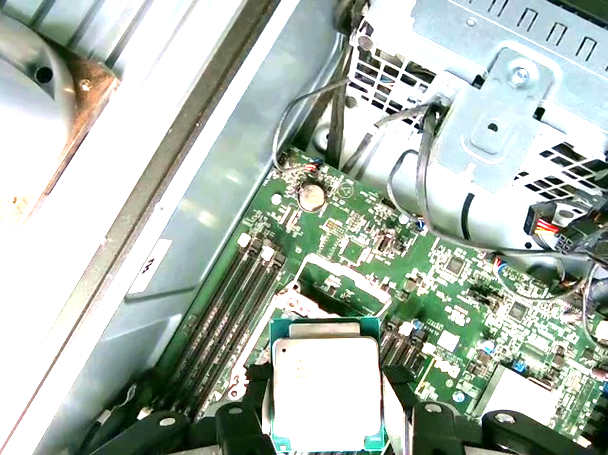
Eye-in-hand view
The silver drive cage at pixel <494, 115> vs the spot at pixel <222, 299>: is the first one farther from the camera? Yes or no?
no
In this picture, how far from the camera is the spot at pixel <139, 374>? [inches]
The spot at pixel <139, 374> sits about 11.1 in away.
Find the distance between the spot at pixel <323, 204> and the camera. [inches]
11.6 in, roughly.
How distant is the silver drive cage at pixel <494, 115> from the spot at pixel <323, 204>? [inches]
Around 5.2 in.
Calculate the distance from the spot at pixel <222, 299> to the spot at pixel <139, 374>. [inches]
About 3.3 in, straight-line.
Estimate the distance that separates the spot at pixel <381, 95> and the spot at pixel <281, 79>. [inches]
Around 3.9 in, point to point.
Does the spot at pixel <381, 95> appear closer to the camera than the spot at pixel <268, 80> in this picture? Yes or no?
no
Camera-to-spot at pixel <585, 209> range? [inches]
Approximately 10.4 in.
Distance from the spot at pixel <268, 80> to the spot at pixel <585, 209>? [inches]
About 9.3 in apart.
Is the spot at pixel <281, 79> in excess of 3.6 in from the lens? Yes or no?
yes
